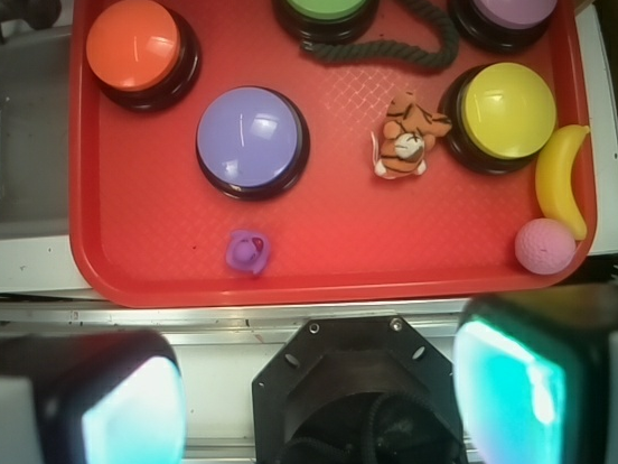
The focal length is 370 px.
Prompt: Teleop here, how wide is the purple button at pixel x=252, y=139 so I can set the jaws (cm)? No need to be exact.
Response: Roughly 8 cm.

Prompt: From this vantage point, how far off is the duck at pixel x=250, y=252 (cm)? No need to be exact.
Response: 26 cm, roughly.

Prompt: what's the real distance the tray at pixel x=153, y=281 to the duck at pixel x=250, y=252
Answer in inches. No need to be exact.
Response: It comes to 3 in.

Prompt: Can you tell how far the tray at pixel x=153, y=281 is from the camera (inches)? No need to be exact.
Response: Depth: 11 in.

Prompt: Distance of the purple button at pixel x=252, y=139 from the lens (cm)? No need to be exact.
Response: It's roughly 25 cm from the lens.

